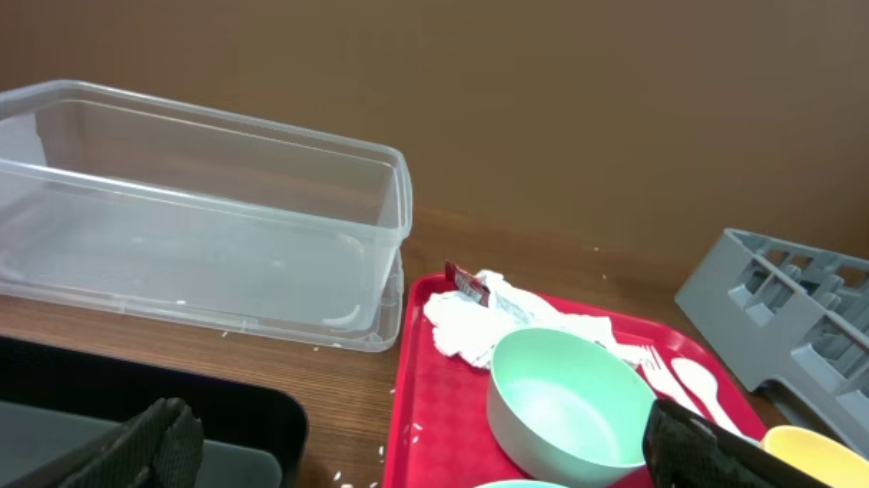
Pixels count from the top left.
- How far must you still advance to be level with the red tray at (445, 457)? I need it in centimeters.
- 13.6 centimeters
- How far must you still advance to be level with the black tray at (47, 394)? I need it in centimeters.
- 12.2 centimeters
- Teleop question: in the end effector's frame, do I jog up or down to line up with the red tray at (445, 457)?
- down
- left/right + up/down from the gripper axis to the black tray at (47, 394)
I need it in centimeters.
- left: 20.5 centimeters, down: 10.5 centimeters
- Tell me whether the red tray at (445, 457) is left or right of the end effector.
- right
